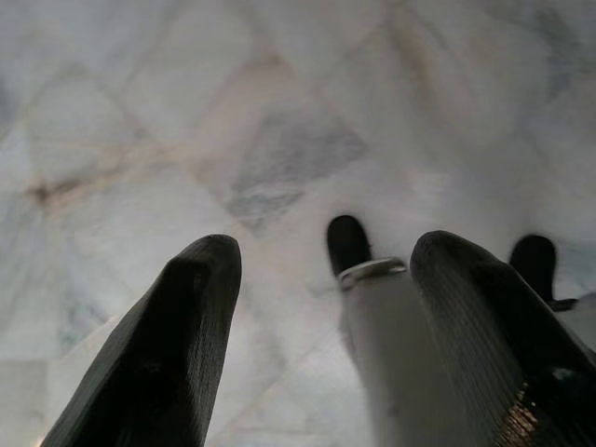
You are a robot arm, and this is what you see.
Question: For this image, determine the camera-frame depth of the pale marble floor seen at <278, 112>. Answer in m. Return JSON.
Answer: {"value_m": 0.634}

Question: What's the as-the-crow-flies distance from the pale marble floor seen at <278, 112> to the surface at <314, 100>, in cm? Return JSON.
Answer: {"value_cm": 6.2}

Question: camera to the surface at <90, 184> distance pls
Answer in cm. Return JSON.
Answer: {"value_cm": 67.0}

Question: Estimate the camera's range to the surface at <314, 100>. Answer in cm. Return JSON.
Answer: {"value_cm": 62.8}

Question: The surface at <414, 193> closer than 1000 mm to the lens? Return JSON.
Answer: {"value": true}

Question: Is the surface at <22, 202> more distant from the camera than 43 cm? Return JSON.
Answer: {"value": true}

